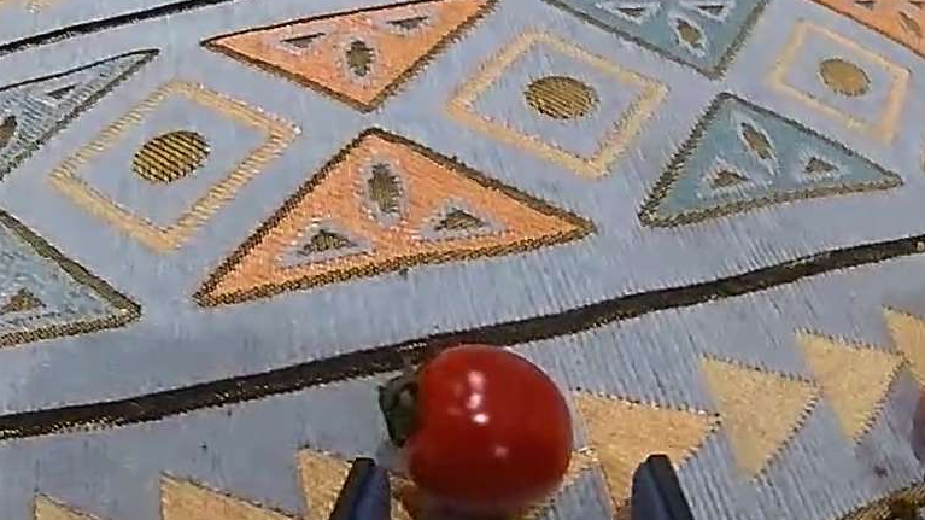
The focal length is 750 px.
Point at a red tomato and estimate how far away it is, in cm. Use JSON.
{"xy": [487, 426], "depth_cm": 11.3}
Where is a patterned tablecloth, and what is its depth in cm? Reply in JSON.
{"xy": [386, 100], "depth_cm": 18.2}
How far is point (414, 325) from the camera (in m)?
0.147
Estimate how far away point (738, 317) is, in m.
0.157
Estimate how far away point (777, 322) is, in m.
0.158
